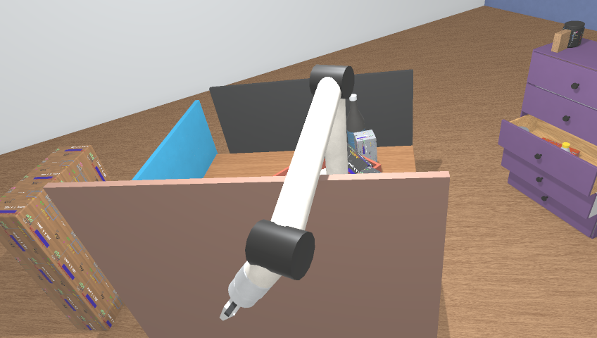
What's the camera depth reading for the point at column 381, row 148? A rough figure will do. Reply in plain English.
It's roughly 1.8m from the lens.
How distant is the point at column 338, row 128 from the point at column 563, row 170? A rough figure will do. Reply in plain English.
The distance is about 1.3m.
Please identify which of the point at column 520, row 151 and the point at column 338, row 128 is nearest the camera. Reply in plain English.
The closer one is the point at column 338, row 128.
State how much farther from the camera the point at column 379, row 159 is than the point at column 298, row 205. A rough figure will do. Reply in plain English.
Roughly 1.0m farther from the camera.
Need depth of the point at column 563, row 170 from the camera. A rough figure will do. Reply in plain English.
I'd estimate 1.8m.
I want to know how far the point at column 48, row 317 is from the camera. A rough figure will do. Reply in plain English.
The point at column 48, row 317 sits about 2.1m away.
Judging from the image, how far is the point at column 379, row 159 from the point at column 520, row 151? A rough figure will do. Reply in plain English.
Close to 0.8m.
